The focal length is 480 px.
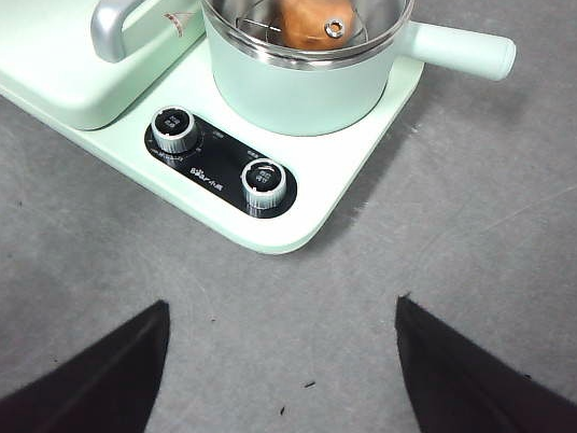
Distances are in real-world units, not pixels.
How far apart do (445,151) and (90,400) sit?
1.403ft

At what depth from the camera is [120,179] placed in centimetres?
43.0

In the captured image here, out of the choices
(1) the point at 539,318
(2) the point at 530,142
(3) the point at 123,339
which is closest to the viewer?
(3) the point at 123,339

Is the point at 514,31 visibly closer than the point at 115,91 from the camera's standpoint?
No

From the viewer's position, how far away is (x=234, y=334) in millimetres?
377

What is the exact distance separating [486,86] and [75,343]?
1.460ft

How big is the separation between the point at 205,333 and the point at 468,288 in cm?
21.5

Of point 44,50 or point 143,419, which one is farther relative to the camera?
point 44,50

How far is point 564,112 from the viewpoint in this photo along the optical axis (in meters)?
0.48

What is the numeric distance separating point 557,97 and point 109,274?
459mm

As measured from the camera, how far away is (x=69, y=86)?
36.0 centimetres

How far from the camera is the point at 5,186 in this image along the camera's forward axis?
42.2 cm

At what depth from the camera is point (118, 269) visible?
1.295 ft

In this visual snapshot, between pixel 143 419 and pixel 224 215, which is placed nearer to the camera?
pixel 143 419

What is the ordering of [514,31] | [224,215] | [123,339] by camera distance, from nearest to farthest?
1. [123,339]
2. [224,215]
3. [514,31]

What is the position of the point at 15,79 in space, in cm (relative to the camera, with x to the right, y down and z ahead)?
(-20.9, -10.5, 36.8)

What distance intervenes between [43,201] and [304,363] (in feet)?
0.85

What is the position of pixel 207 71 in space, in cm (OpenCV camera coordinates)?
(-7.0, -12.5, 41.5)

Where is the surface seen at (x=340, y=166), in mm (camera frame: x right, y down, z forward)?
(41, -40, 383)

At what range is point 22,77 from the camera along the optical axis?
365mm

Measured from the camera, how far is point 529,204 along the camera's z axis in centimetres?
43.8

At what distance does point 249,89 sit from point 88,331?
220 mm

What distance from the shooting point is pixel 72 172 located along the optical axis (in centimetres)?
43.0
